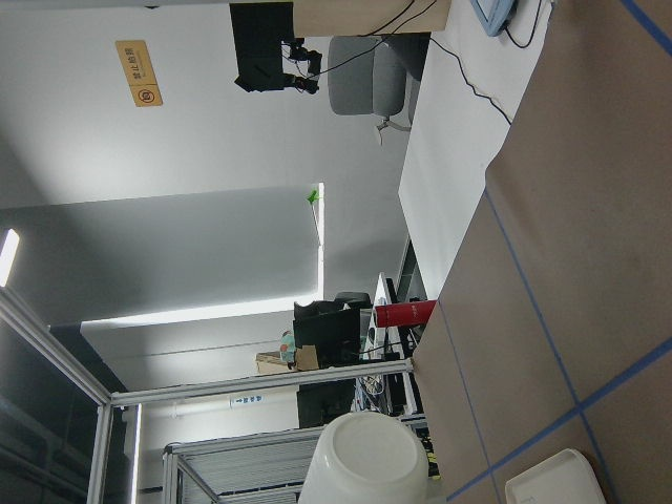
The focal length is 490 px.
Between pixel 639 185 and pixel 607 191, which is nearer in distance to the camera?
pixel 639 185

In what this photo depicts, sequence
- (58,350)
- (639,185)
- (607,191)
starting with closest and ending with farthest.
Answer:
(639,185)
(607,191)
(58,350)

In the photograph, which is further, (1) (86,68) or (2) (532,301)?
(1) (86,68)

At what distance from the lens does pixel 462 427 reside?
3.658 feet

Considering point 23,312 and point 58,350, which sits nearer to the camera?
point 23,312

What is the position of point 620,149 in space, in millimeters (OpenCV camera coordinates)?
(306, -109, 524)

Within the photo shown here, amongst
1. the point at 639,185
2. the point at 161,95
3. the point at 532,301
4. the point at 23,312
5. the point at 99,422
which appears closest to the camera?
the point at 639,185

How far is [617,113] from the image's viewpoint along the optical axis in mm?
521

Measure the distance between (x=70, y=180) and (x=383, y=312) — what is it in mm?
2625

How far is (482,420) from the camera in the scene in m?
0.99

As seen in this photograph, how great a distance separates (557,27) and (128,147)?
9.427ft

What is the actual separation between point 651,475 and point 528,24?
737 millimetres

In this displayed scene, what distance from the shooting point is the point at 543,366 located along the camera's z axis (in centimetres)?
73.0

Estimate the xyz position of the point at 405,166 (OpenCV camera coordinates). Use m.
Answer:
(0.246, -0.301, 1.738)

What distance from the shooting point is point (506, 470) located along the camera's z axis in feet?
2.94

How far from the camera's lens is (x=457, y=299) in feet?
3.50

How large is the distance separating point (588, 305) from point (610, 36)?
1.020ft

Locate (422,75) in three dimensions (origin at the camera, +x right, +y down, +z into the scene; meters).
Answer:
(0.272, -0.559, 1.547)

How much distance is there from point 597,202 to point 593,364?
0.20 metres

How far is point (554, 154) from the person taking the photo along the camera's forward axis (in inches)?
25.42

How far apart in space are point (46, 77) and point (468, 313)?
261.0cm

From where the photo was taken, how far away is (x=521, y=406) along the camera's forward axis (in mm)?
813

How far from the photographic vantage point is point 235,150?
3139 millimetres
